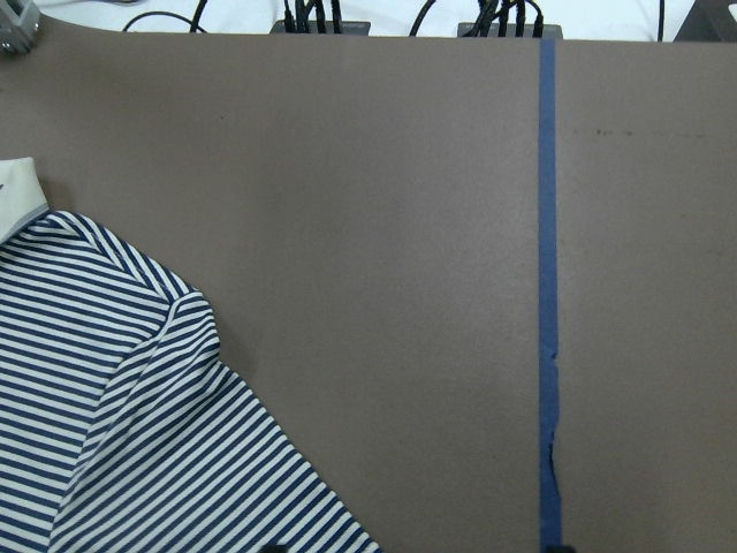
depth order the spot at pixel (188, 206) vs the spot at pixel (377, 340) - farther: The spot at pixel (188, 206).
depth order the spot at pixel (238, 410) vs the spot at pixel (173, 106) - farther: The spot at pixel (173, 106).
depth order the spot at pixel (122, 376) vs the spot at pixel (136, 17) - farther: The spot at pixel (136, 17).
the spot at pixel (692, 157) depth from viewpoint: 321 mm.
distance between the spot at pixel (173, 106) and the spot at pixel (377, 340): 222 mm.
